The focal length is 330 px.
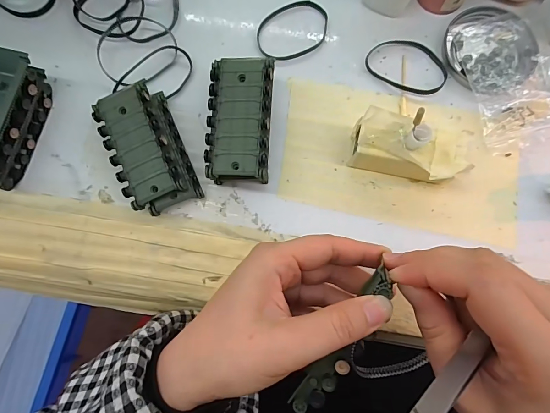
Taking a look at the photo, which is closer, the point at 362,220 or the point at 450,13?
the point at 362,220

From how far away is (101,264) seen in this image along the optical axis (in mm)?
256

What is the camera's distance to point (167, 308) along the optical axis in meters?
0.253

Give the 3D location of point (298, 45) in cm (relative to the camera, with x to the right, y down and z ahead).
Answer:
(2.1, -14.2, 30.0)

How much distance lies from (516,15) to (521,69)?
0.054 m

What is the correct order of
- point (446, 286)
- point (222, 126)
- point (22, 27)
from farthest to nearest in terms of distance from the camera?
point (22, 27)
point (222, 126)
point (446, 286)

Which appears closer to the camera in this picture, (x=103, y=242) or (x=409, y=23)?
(x=103, y=242)

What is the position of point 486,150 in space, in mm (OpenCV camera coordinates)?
(176, -46, 276)

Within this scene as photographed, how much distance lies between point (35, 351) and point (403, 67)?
2.079 ft

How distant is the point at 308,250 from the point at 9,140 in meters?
0.241

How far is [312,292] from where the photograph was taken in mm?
219

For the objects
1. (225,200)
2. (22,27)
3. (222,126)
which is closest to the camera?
(222,126)

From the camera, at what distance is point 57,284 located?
0.846ft

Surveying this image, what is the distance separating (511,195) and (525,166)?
2.8 cm

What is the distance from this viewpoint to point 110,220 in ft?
0.864

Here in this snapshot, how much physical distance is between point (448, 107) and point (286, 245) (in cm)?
20.3

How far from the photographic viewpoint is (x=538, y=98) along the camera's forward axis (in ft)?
0.896

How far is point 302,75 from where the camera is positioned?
0.968ft

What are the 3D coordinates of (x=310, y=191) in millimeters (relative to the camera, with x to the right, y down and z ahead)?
(28, -12, 270)

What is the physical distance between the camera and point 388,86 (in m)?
0.291

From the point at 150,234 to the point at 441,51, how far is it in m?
0.290

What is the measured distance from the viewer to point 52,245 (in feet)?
0.841

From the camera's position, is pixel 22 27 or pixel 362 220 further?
pixel 22 27
